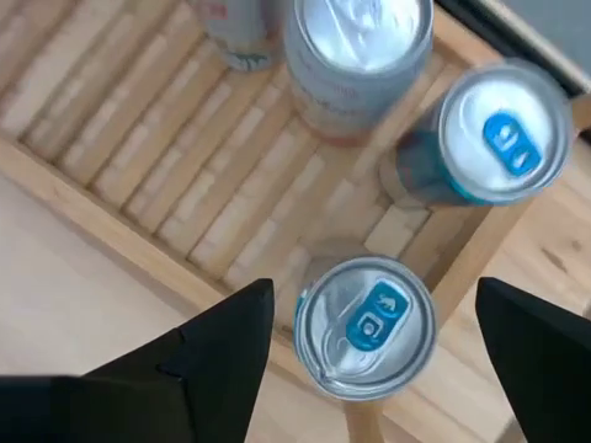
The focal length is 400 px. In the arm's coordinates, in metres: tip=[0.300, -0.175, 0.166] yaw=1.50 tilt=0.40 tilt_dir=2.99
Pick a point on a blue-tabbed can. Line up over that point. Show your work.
Blue-tabbed can: at (365, 326)
Going straight down, the gripper lands at: (369, 281)
Gap right in the picture ~ -0.002 m
Gap up in the picture ~ -0.015 m
Picture right, in the arm's axes = (cos(yaw), sin(yaw)) = (cos(1.50), sin(1.50)) = (0.071, 0.997)
Picture up, in the arm's axes = (-sin(yaw), cos(yaw)) = (-0.997, 0.071)
Move = gap right * picture right + gap up * picture up = -0.002 * (0.071, 0.997) + (-0.015) * (-0.997, 0.071) = (0.015, -0.003) m
Target = tip + move = (0.300, -0.175) + (0.015, -0.003) = (0.315, -0.178) m
Length of the move = sqrt(0.015**2 + (-0.003)**2) = 0.015 m
Lined up already (within 0.02 m)? 0.015 < 0.02, so yes
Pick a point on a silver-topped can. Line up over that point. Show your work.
Silver-topped can: at (358, 49)
Going straight down, the gripper lands at: (369, 281)
Gap right in the picture ~ -0.003 m
Gap up in the picture ~ 0.090 m
Picture right, in the arm's axes = (cos(yaw), sin(yaw)) = (cos(1.50), sin(1.50)) = (0.071, 0.997)
Picture up, in the arm's axes = (-sin(yaw), cos(yaw)) = (-0.997, 0.071)
Move = gap right * picture right + gap up * picture up = -0.003 * (0.071, 0.997) + 0.090 * (-0.997, 0.071) = (-0.090, 0.003) m
Target = tip + move = (0.300, -0.175) + (-0.090, 0.003) = (0.210, -0.172) m
Length of the move = sqrt((-0.090)**2 + 0.003**2) = 0.090 m
Lined up already (within 0.02 m)? 0.090 >= 0.02, so no
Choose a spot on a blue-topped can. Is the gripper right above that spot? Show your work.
Blue-topped can: at (502, 135)
Going straight down, the gripper lands at: (369, 281)
Gap right in the picture ~ 0.050 m
Gap up in the picture ~ 0.054 m
Picture right, in the arm's axes = (cos(yaw), sin(yaw)) = (cos(1.50), sin(1.50)) = (0.071, 0.997)
Picture up, in the arm's axes = (-sin(yaw), cos(yaw)) = (-0.997, 0.071)
Move = gap right * picture right + gap up * picture up = 0.050 * (0.071, 0.997) + 0.054 * (-0.997, 0.071) = (-0.050, 0.054) m
Target = tip + move = (0.300, -0.175) + (-0.050, 0.054) = (0.250, -0.121) m
Length of the move = sqrt((-0.050)**2 + 0.054**2) = 0.074 m
Lined up (within 0.02 m)? 0.074 >= 0.02, so no
